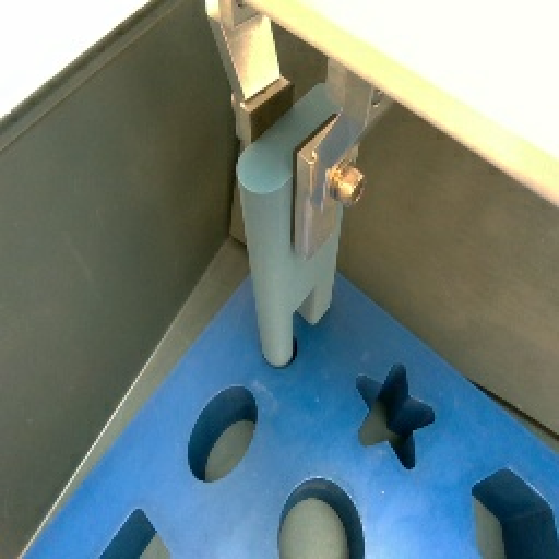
### Out of the point at [488, 459] and the point at [223, 236], which one is the farther away?
The point at [223, 236].

### How far is the point at [444, 180] from the point at [496, 324]? No need to be exact. Don't use digits.
Three inches.

### The point at [177, 322] is how far from the camera? No need to be exact. Don't use digits.
Eleven inches.

### From where this photo was taken, how far away is the point at [444, 180]? No need to be exact. Don't use digits.
Nine inches.

### Camera distance of the point at [544, 311]? No need to be exact. Don't use digits.
Nine inches.

### Range to the point at [479, 381]? No need to be exact. Don't use digits.
Ten inches.

